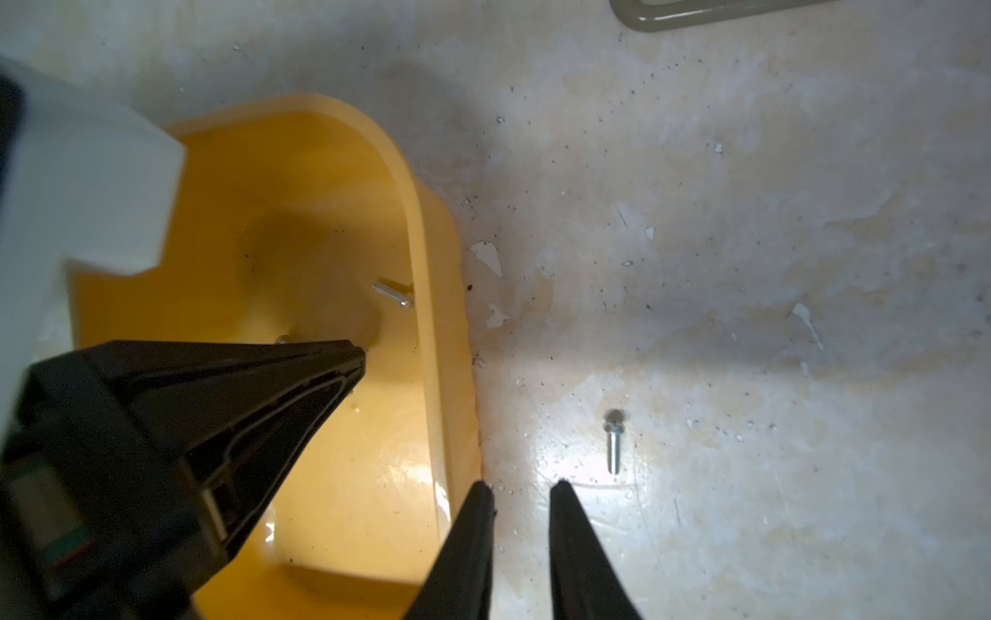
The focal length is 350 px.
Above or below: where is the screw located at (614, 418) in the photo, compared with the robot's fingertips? above
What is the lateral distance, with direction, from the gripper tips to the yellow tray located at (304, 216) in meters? left: 0.109
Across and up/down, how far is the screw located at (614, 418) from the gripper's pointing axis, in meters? right: 0.053, down: 0.030
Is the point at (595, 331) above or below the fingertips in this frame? above
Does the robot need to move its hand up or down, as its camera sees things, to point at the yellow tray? up
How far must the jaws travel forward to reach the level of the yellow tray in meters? 0.126
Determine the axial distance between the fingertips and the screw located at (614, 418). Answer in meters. 0.063
